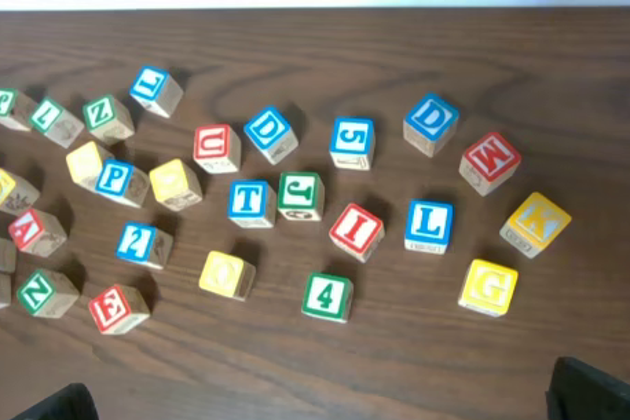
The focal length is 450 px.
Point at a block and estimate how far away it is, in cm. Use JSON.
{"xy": [534, 226], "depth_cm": 30.1}
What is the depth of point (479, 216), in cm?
34.1
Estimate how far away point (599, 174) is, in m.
0.330
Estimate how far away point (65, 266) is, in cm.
40.9
